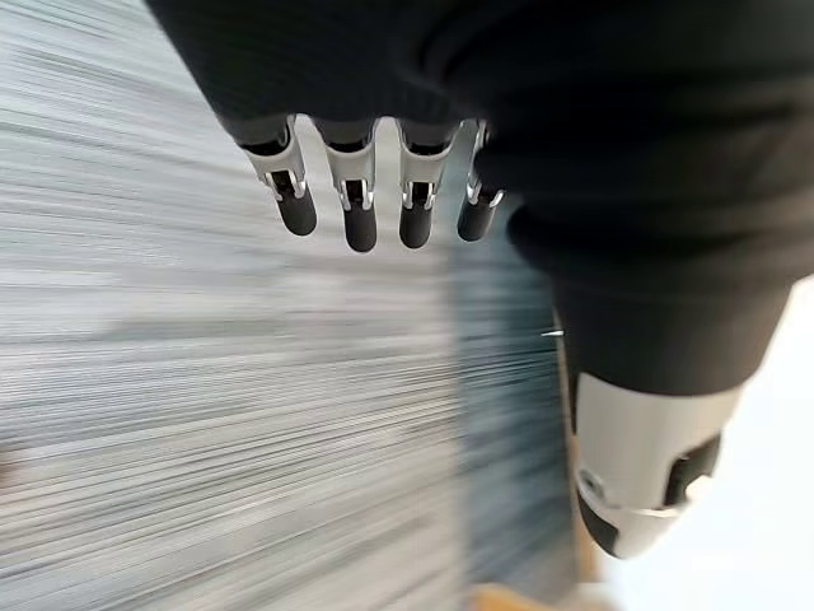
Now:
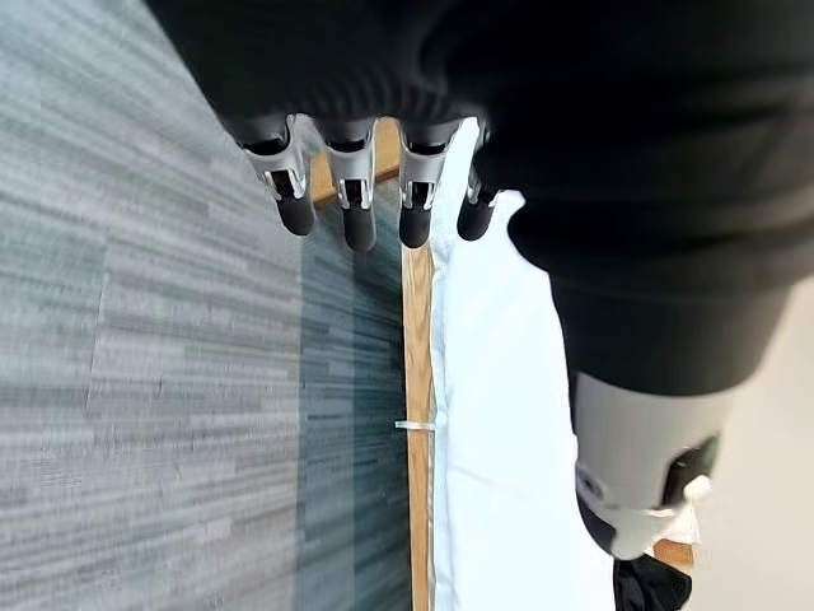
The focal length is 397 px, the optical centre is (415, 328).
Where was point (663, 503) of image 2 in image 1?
on the gripper
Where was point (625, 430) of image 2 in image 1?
on the gripper
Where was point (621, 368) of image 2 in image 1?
on the gripper
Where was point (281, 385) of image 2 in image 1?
[428, 307]
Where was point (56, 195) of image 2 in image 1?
[224, 150]
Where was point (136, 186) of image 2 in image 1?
hidden
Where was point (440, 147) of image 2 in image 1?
on the gripper
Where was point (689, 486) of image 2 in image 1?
on the gripper
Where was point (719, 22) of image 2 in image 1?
on the gripper
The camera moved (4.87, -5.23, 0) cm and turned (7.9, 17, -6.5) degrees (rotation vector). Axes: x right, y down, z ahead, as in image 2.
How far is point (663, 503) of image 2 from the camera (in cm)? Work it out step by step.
Same point in image 1: it moves with the camera, so can't triangulate
Depth ≈ 8.7 cm
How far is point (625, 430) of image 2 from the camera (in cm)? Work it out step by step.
Same point in image 1: it moves with the camera, so can't triangulate
Depth ≈ 8.0 cm
